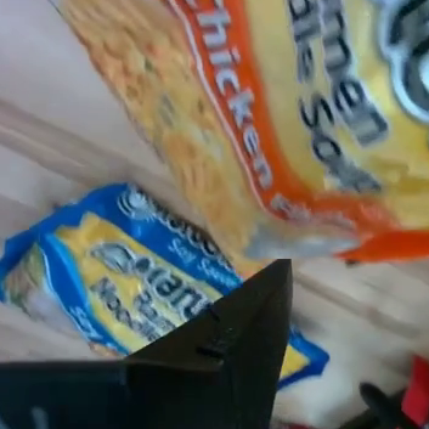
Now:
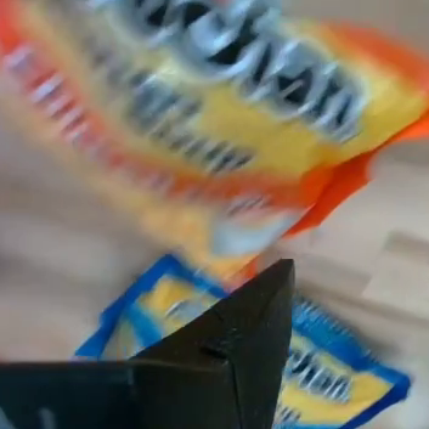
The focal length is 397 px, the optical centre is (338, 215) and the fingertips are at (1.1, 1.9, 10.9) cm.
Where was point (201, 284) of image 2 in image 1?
[132, 229]
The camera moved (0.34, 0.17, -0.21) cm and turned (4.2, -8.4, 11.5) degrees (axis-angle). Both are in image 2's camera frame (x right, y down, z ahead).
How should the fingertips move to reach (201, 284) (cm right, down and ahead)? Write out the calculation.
Match in image 1: (132, 229)
Lens distortion: small
With the camera's turn undone = (132, 229) rotated by (-4.2, 8.4, -11.5) degrees = (209, 290)
Disparity in x = 209 − 201 = 8 px, too small to triangulate
Depth by eye ≈ 17.0 cm
Right of the camera = (x − centre x) × depth / focal length = (201 − 338) × 17.0 / 397 = -5.9 cm
Down from the camera = (y − centre y) × depth / focal length = (284 − 215) × 17.0 / 397 = 3.0 cm
From the fingertips = (right, down, depth) − fingertips = (-5.9, 3.0, 17.0) − (1.1, 1.9, 10.9) = (-7.0, 1.1, 6.1) cm
Between the fingers? no
